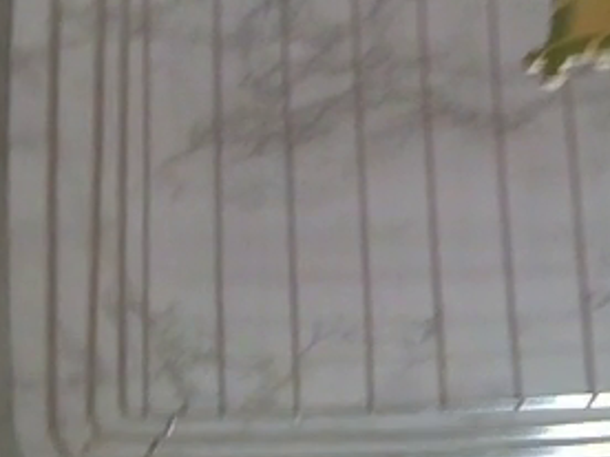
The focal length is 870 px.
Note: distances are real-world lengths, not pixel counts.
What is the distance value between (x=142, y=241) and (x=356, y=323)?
102 mm

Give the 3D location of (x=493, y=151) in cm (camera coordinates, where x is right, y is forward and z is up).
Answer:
(8.6, 38.9, 3.5)

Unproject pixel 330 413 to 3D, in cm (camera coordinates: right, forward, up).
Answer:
(1.2, 38.4, -7.9)

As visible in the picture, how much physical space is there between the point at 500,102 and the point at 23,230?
22.3 centimetres

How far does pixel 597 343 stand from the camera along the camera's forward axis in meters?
0.379

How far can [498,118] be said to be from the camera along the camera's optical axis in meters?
0.390

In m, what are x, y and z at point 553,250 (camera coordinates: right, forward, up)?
(0.111, 0.383, -0.010)

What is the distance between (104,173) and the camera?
1.314 ft

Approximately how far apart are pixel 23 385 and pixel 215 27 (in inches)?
7.07

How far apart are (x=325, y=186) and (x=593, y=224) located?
0.397ft

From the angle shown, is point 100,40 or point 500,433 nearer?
point 500,433

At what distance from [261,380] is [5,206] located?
139 mm

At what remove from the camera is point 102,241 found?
0.398 metres

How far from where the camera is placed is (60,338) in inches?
15.57

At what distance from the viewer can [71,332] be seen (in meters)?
0.395

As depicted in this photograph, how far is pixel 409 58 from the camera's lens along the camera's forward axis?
0.395 meters

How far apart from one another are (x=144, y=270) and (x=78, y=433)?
0.074 meters

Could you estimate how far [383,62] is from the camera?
39.6cm

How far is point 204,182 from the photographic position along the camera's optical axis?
1.303 feet

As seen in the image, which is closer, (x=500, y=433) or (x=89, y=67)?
(x=500, y=433)
